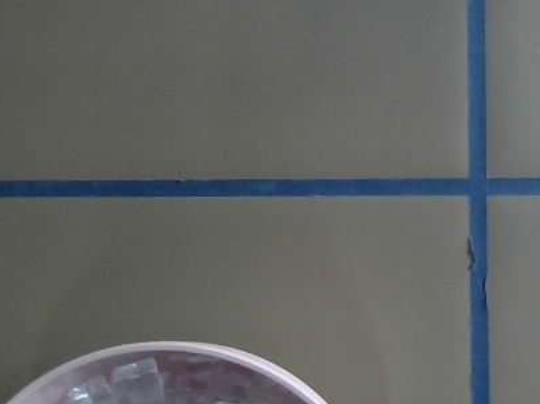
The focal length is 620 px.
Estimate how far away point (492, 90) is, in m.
0.359
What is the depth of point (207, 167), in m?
0.365
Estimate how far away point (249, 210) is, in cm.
36.3
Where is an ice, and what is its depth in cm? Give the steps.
Location: (138, 385)
Endpoints: (115, 397), (162, 385)
Size in pixels = √((162 - 115)² + (397 - 385)²) = 49 px
Real size ≈ 2.4 cm
Depth = focal length × real size / size in pixels = 620 × 2.4 / 49 = 30.4 cm
